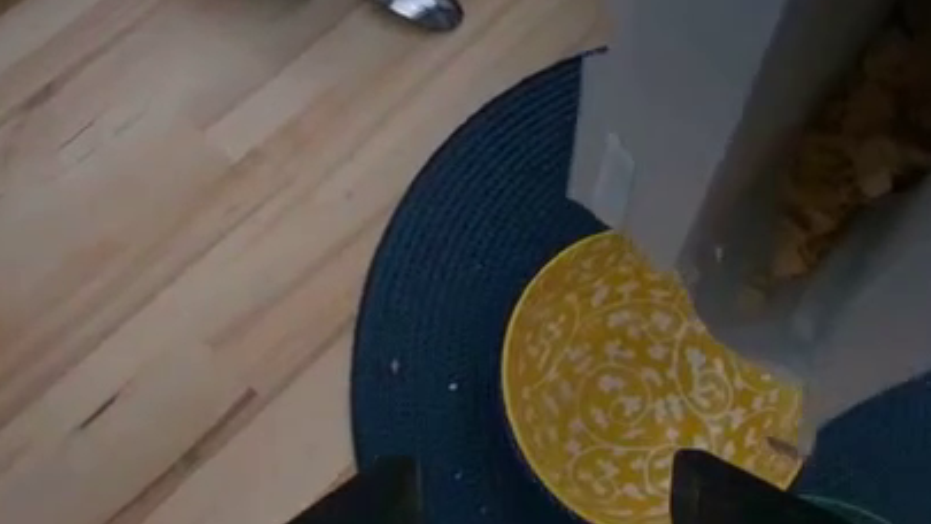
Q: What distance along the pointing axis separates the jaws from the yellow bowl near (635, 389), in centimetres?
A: Around 18.0 centimetres to go.
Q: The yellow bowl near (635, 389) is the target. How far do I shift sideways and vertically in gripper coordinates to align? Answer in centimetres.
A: You'd move 4.8 centimetres to the right and 5.7 centimetres down.
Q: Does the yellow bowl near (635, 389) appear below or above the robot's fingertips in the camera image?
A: The yellow bowl near (635, 389) appears above the robot's fingertips in the camera image.
